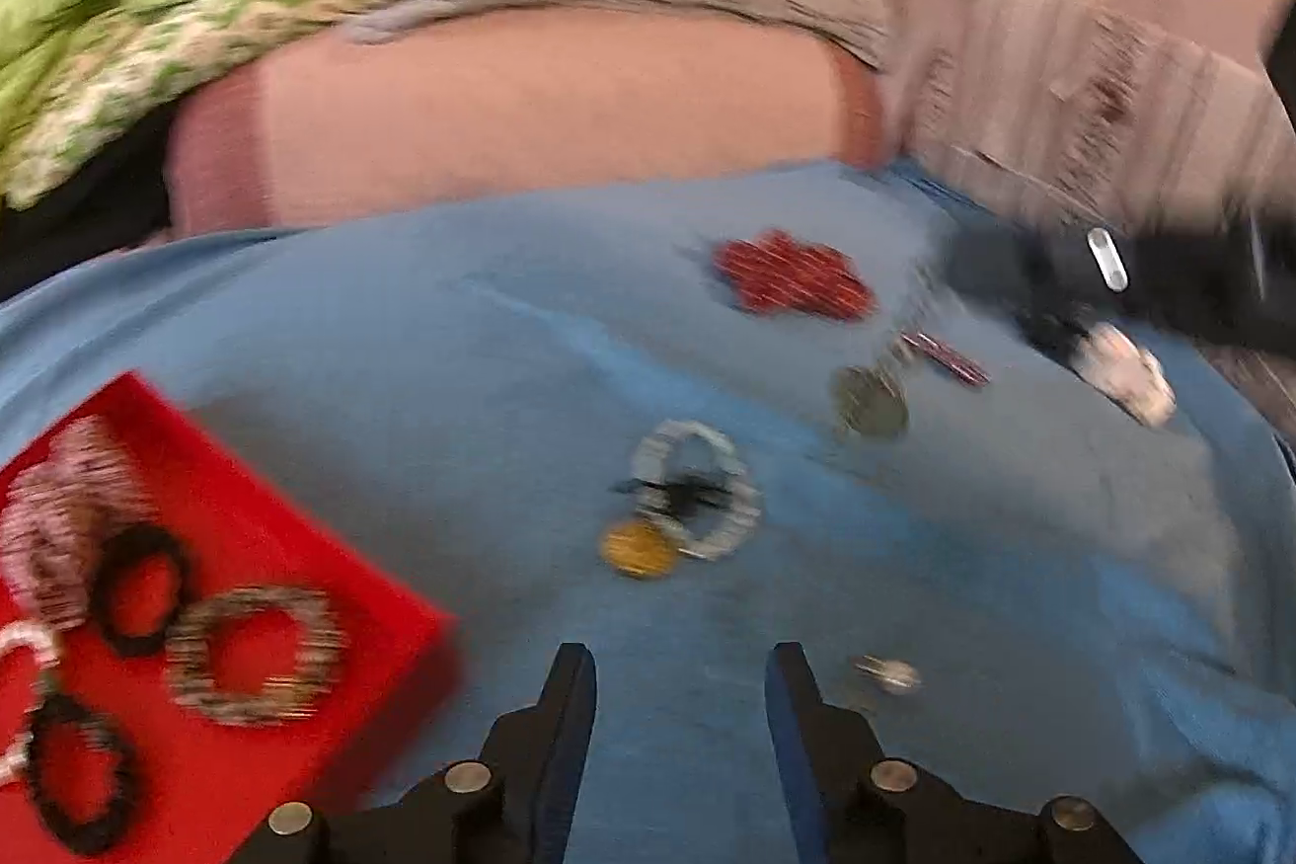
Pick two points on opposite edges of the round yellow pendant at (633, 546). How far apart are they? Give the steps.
True size ≈ 2.7 cm
Edges: (608, 530), (670, 571)
Apparent size = √((670 − 608)² + (571 − 530)²) = 74 px
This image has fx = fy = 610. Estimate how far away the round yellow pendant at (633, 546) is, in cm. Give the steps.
Depth = focal length × true size ÷ apparent size = 610 × 2.7 ÷ 74 = 22.3 cm
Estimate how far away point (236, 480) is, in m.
0.177
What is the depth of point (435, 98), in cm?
41.5
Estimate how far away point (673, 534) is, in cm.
22.4
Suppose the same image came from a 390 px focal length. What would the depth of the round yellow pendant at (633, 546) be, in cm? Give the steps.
Depth = focal length × true size ÷ apparent size = 390 × 2.7 ÷ 74 = 14.2 cm
